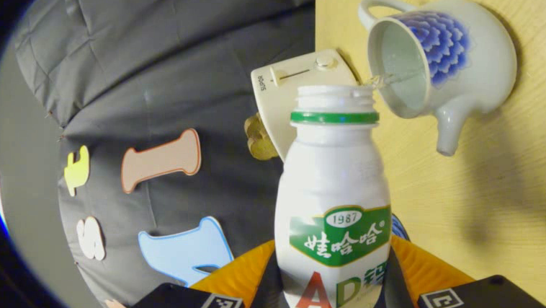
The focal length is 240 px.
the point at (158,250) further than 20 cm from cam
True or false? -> true
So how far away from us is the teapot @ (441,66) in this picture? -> approximately 5.0 cm
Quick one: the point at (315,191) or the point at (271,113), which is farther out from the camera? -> the point at (271,113)
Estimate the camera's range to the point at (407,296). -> approximately 6.2 cm
